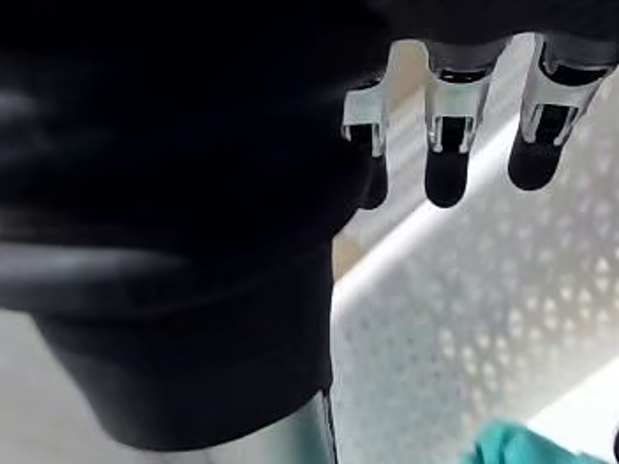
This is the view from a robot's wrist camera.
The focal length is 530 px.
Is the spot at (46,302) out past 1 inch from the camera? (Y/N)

Y

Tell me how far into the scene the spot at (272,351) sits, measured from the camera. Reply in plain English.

That's 2.5 inches.

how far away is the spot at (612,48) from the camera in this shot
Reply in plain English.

The camera is 3.7 inches from the spot at (612,48).

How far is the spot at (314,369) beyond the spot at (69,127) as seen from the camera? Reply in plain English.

0.8 inches behind.

